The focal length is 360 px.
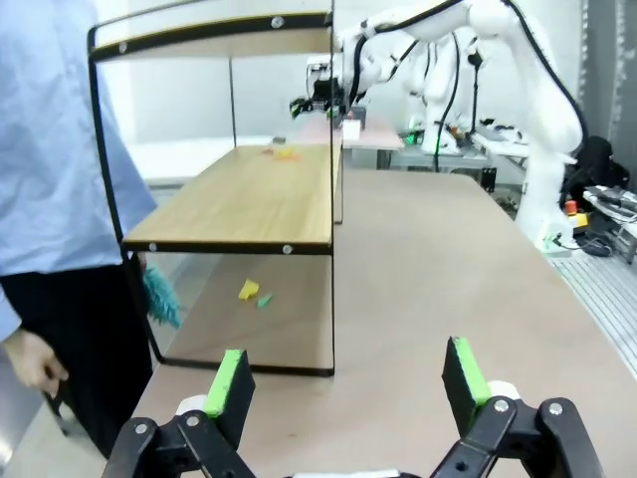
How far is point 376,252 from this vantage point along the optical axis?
614mm

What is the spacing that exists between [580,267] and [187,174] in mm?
1204

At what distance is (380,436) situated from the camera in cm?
30.1

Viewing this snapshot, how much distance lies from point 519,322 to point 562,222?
614 millimetres

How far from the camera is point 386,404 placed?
334 mm

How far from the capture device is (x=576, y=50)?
2.776 meters

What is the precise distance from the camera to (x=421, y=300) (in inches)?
19.36

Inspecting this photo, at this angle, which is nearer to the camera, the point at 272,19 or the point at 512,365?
the point at 272,19

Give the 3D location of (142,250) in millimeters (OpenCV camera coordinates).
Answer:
(-167, 6, 315)

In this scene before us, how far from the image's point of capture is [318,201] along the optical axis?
0.384 m

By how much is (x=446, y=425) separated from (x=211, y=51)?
0.440m

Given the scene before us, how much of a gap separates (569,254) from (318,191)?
82.6 centimetres

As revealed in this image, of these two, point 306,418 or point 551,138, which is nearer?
point 306,418

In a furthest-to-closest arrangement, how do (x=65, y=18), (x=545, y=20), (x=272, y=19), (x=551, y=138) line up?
1. (x=545, y=20)
2. (x=551, y=138)
3. (x=65, y=18)
4. (x=272, y=19)

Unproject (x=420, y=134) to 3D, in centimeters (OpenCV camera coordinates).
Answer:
(66.2, -71.6, 222.4)

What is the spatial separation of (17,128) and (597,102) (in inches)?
166.05

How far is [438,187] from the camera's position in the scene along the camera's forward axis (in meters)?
0.922

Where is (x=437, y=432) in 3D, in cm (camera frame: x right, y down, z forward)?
(11.3, 17.9, 30.0)

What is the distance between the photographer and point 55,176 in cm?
40.4

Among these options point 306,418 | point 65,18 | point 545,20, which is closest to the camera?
point 306,418

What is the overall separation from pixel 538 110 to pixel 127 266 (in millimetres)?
896

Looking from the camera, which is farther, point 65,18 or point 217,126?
point 217,126

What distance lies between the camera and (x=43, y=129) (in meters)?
0.368
